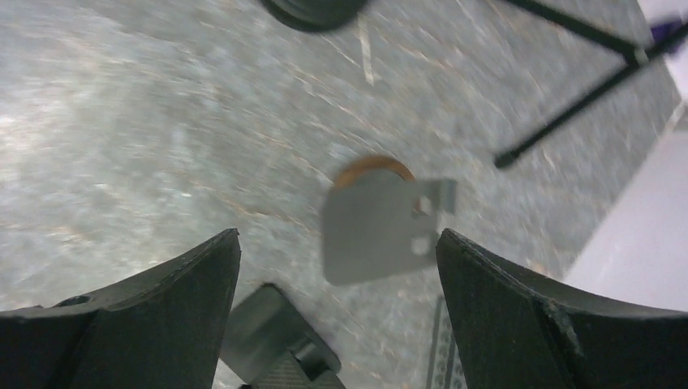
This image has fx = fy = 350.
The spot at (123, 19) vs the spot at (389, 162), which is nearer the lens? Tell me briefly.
The nearer one is the spot at (123, 19).
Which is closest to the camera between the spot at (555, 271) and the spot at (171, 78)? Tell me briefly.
The spot at (171, 78).
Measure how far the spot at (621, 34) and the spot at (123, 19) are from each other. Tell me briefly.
Somewhere around 0.527 m.
